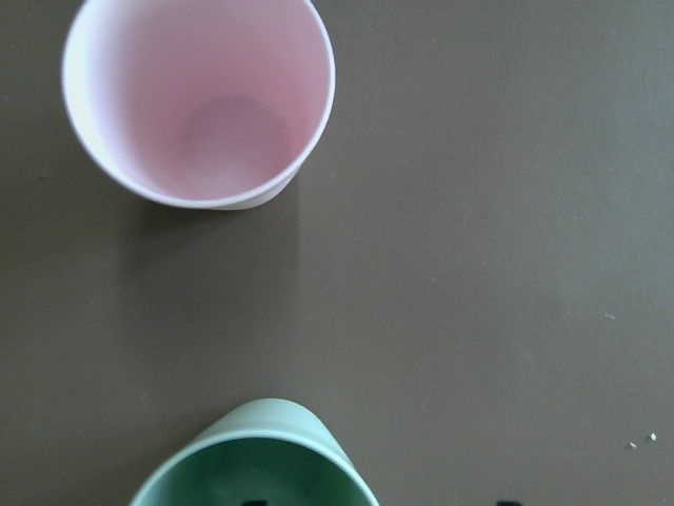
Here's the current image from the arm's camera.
How far is the point at x=104, y=241 from me, looking through this camera? I need it in cm.

21.0

The point at x=297, y=339 and the point at x=104, y=241: distance? I need it in cm.

9.3

Check: the point at x=371, y=376 nearer than 50 centimetres to camera? True or false?

True

Camera distance of the point at x=572, y=404? I need it in cm.

22.6

